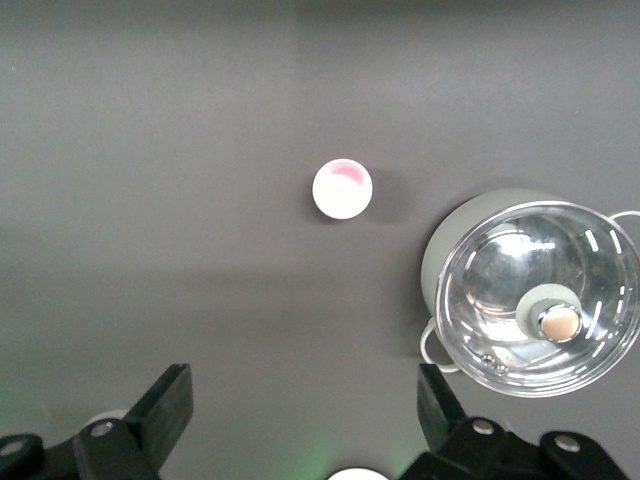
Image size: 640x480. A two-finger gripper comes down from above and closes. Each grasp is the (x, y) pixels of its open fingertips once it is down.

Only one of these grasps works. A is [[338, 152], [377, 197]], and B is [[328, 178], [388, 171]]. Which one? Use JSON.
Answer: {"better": "A", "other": "finger_hits_object"}

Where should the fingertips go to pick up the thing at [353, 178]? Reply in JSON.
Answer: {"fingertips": [[316, 170], [370, 205]]}

